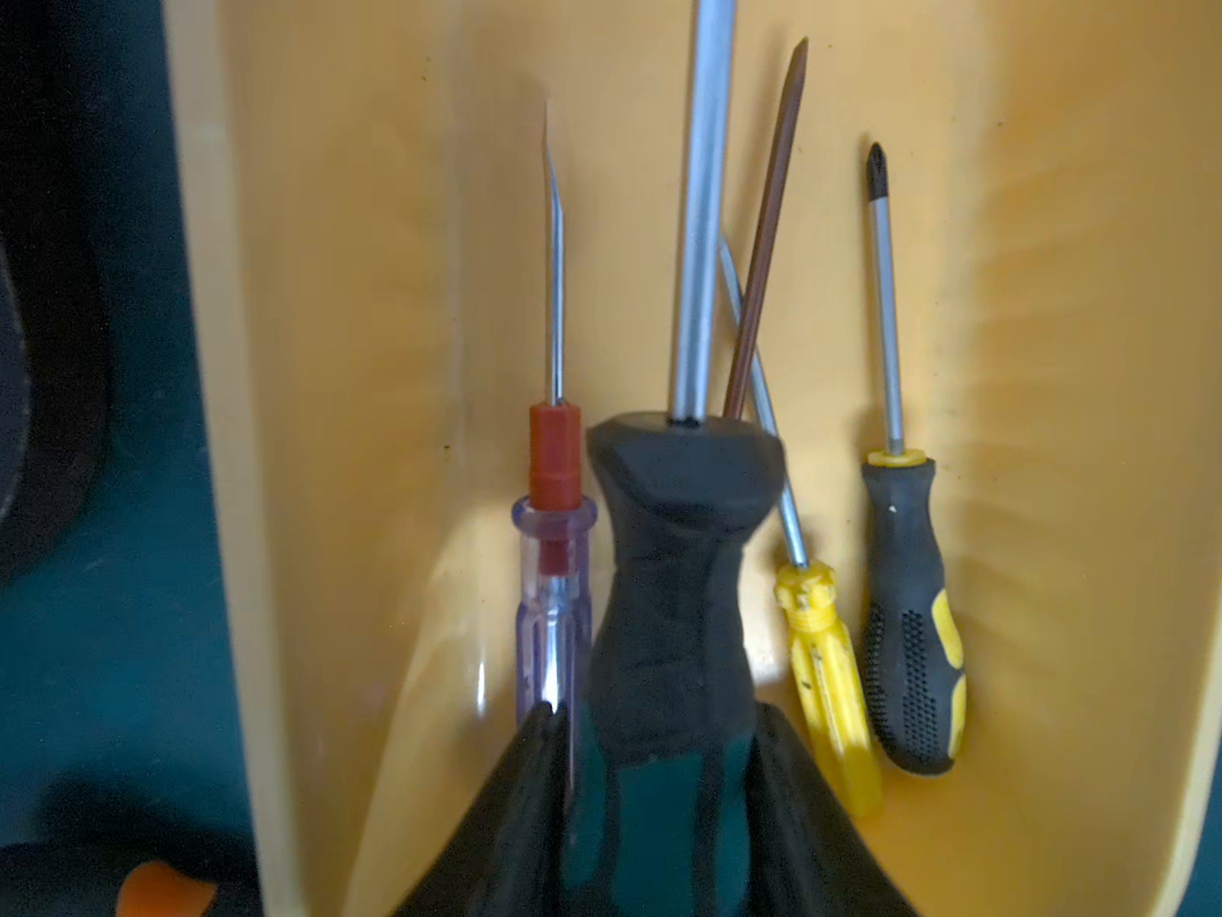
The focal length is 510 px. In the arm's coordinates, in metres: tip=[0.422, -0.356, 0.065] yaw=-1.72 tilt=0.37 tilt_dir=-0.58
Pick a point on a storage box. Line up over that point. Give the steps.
Storage box: at (1105, 141)
Spot straight below the gripper: (660, 738)
Error right in the image ≈ 0.095 m
Error up in the image ≈ 0.106 m
Image right, in the arm's axes = (cos(yaw), sin(yaw)) = (cos(-1.72), sin(-1.72)) = (-0.149, -0.989)
Image up, in the arm's axes = (-sin(yaw), cos(yaw)) = (0.989, -0.149)
Move = error right × image right + error up × image up = 0.095 × (-0.149, -0.989) + 0.106 × (0.989, -0.149) = (0.091, -0.110) m
Goal = tip + move = (0.422, -0.356) + (0.091, -0.110) = (0.513, -0.466) m
Distance to move = √(0.091² + (-0.110)²) = 0.143 m
Lined up before moving (within 0.02 m)? 0.143 ≥ 0.02, so no
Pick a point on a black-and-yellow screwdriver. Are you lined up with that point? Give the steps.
Black-and-yellow screwdriver: at (912, 644)
Spot straight below the gripper: (660, 738)
Error right in the image ≈ 0.072 m
Error up in the image ≈ -0.003 m
Image right, in the arm's axes = (cos(yaw), sin(yaw)) = (cos(-1.72), sin(-1.72)) = (-0.149, -0.989)
Image up, in the arm's axes = (-sin(yaw), cos(yaw)) = (0.989, -0.149)
Move = error right × image right + error up × image up = 0.072 × (-0.149, -0.989) + (-0.003) × (0.989, -0.149) = (-0.014, -0.071) m
Goal = tip + move = (0.422, -0.356) + (-0.014, -0.071) = (0.408, -0.427) m
Distance to move = √((-0.014)² + (-0.071)²) = 0.072 m
Lined up (within 0.02 m)? 0.072 ≥ 0.02, so no
